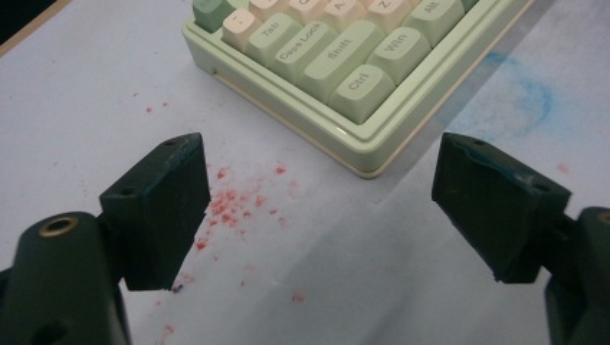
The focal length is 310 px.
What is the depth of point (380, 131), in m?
0.12
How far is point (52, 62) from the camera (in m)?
0.27
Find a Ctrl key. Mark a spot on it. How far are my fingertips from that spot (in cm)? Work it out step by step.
Where the fingertips would meet: pixel (319, 159), depth ≈ 10.8 cm
Ctrl key: pixel (363, 91), depth ≈ 11.9 cm
Forward = object depth - fingertip depth = 11.9 - 10.8 = 1.1 cm
Right of the fingertips ≈ 1.7 cm
Down from the fingertips ≈ -2.7 cm
Total distance = √(forward² + right² + down²) = √(1.1² + 1.7² + (-2.7)²) = 3.4 cm
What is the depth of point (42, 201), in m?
0.19
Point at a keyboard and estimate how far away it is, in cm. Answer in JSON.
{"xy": [350, 66], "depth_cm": 12.9}
